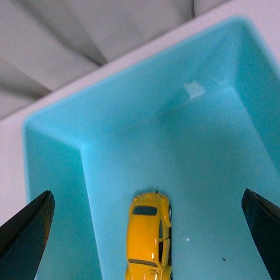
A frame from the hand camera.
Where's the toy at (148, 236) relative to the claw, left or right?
right
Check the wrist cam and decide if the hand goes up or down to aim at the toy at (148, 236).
down
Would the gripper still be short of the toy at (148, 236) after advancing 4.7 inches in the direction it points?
no
